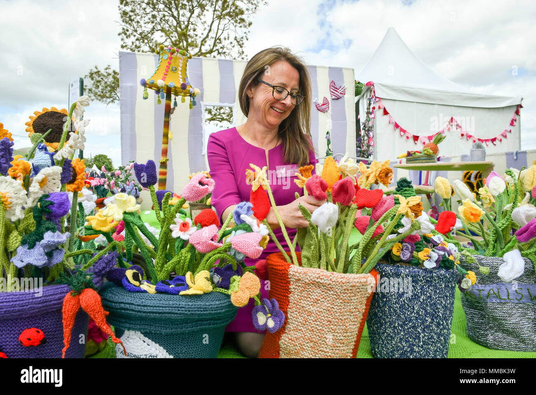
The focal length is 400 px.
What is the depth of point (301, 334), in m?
0.780
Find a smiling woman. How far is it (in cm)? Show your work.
Pixel: (269, 150)
Edges: (245, 354), (278, 46)
Size in pixels = √((278 - 245)² + (354 - 46)²) = 310 px
Physical size ≈ 92.3 cm
Distance from the camera = focal length × physical size / size in pixels = 400 × 92.3 / 310 = 119.1 cm
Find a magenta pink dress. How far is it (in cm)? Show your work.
Pixel: (237, 191)
Edges: (234, 127), (260, 332)
Size in pixels = √((260 - 234)² + (332 - 127)²) = 207 px
Physical size ≈ 61.8 cm
Distance from the camera = focal length × physical size / size in pixels = 400 × 61.8 / 207 = 119.4 cm
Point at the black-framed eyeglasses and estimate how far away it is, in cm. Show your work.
Pixel: (284, 93)
Edges: (257, 80), (302, 101)
Size in pixels = √((302 - 257)² + (101 - 80)²) = 50 px
Physical size ≈ 14.1 cm
Distance from the camera = focal length × physical size / size in pixels = 400 × 14.1 / 50 = 112.8 cm
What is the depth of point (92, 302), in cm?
68.0
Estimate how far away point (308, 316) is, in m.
0.771
